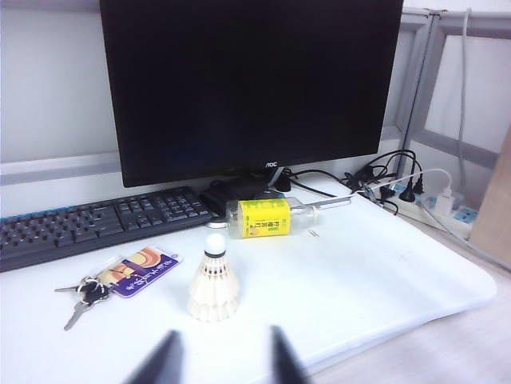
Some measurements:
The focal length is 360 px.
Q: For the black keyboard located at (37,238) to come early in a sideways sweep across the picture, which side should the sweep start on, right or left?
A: left
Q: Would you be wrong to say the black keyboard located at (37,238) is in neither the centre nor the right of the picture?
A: no
